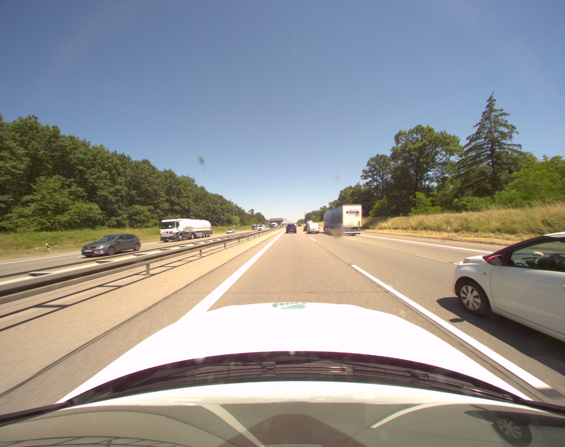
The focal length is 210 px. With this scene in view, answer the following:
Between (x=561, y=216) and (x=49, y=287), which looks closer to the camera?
(x=49, y=287)

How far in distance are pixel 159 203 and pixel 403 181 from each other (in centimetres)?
6042

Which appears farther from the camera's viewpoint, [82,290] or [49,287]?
[82,290]

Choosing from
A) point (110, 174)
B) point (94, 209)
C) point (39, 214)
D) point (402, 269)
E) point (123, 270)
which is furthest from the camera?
point (110, 174)

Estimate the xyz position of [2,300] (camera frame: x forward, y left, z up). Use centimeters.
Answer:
(312, 419, -113)

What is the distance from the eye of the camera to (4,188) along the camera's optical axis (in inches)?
1220

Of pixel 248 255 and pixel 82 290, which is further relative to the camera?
pixel 248 255

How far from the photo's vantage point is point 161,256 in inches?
277

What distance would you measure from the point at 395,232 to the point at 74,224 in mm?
48706

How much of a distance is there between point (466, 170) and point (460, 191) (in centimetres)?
280

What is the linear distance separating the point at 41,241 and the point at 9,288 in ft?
93.7

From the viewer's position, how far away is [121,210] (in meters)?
50.9

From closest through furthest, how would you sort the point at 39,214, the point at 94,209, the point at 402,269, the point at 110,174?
the point at 402,269, the point at 39,214, the point at 94,209, the point at 110,174

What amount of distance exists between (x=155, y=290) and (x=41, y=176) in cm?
4695

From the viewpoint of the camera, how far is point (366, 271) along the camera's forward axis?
673 centimetres

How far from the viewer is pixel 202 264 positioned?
866 centimetres

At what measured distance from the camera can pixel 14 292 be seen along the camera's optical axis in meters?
3.32

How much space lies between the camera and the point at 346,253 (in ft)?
36.0

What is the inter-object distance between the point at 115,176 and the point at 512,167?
66.2 m

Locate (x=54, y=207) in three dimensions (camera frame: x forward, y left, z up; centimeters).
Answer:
(3082, 3382, 207)

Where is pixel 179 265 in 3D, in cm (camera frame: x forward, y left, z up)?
(857, 433, -171)

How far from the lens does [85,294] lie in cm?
500

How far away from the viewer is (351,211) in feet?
86.3
